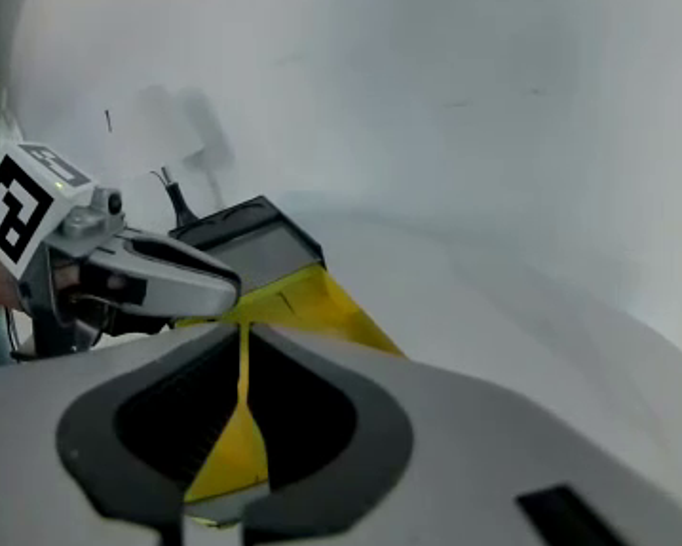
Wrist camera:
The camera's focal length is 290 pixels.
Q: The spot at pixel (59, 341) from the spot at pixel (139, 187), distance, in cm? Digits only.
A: 95.2
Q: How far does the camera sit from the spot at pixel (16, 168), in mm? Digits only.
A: 91
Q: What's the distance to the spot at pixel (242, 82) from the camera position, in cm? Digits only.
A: 46.3
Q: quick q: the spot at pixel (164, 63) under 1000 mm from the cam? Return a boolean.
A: True
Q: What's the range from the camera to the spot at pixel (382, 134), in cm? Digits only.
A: 44.7
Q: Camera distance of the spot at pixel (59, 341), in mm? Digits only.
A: 146
